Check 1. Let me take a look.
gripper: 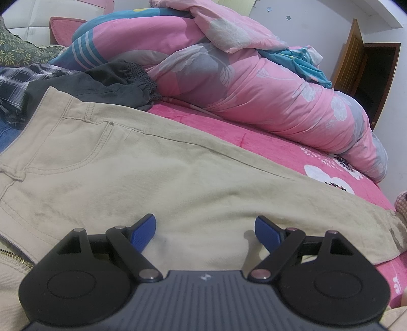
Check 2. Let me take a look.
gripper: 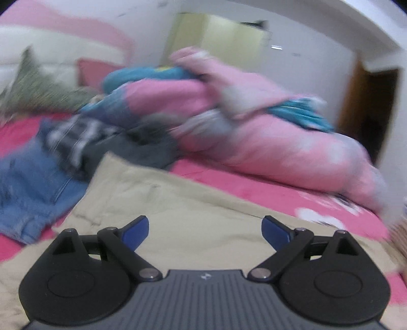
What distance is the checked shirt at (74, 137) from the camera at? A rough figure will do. 31 cm
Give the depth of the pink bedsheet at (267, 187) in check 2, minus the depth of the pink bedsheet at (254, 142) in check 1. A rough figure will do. -5 cm
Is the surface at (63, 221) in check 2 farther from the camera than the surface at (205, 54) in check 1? no
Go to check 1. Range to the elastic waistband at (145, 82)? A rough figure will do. 38 cm
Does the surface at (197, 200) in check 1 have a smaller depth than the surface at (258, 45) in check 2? yes
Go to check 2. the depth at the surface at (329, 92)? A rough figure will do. 197 cm
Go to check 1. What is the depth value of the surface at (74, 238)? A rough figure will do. 8 cm
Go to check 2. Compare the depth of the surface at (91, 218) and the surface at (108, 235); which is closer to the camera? the surface at (108, 235)
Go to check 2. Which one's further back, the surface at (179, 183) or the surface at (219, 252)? the surface at (179, 183)
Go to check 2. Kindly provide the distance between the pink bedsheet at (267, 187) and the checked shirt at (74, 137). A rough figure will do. 40 cm
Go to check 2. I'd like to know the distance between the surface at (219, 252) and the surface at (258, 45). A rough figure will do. 238 cm
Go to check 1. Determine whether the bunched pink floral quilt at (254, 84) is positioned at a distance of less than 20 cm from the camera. no
